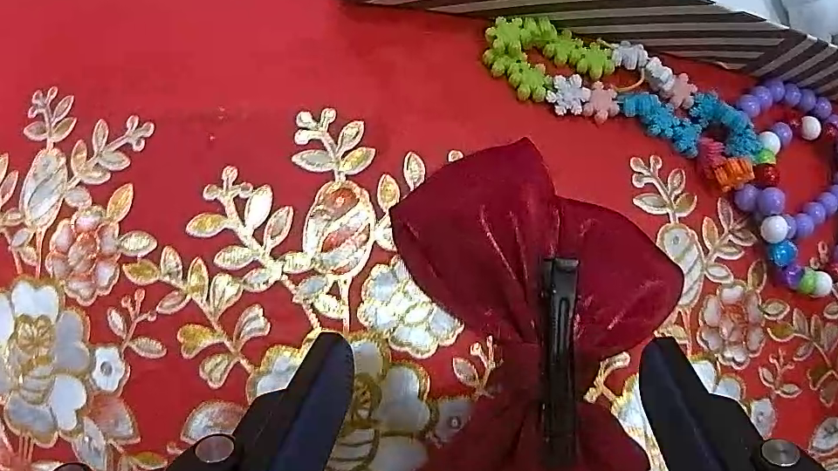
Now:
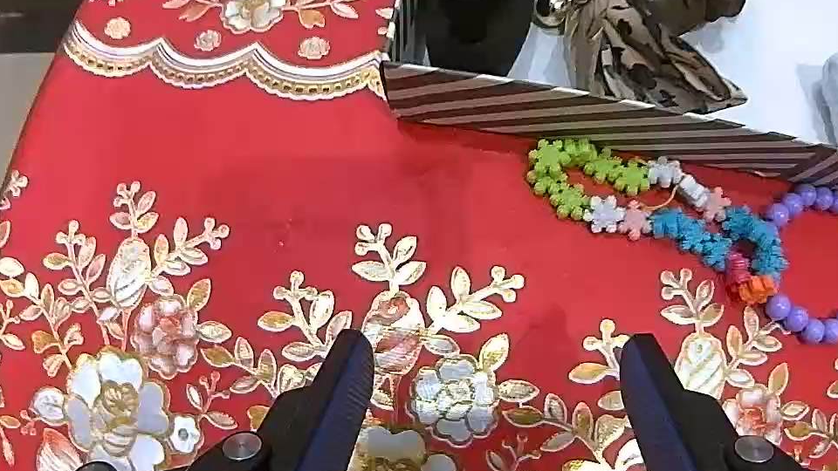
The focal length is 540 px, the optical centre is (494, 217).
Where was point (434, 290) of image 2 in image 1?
[385, 179]
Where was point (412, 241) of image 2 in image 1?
[359, 126]
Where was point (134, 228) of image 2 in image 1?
[50, 138]
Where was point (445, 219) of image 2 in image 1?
[395, 101]
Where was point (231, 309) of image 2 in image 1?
[156, 215]
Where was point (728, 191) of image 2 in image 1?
[694, 78]
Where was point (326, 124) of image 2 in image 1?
[262, 9]
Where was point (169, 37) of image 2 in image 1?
out of view
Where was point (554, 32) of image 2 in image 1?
out of view
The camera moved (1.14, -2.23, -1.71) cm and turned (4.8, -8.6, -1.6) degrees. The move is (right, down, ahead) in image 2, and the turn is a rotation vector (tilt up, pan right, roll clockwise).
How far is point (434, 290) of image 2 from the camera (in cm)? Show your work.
Match in image 1: (385, 179)
Lens distortion: small
With the camera's turn undone = (385, 179) rotated by (-4.8, 8.6, 1.6) degrees = (468, 223)
Shift in y = 223 - 290 = -67 px
Pixels from centre = 223 - 217 = 6 px
Depth = (focal length × move down - pixels from centre × move ahead) / shift = (540 × (-2.23) - 6 × (-1.71)) / (-67) = (-1204.2 - (-10.26)) / (-67) = -1193.94 / (-67) = 17.8 cm
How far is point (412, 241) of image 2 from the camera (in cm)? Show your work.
Match in image 1: (359, 126)
Lens distortion: small
With the camera's turn undone = (359, 126) rotated by (-4.8, 8.6, 1.6) degrees = (445, 171)
Shift in y = 171 - 241 = -70 px
Pixels from centre = 171 - 217 = -46 px
Depth = (focal length × move down - pixels from centre × move ahead) / shift = (540 × (-2.23) - (-46) × (-1.71)) / (-70) = (-1204.2 - 78.66) / (-70) = -1282.86 / (-70) = 18.3 cm
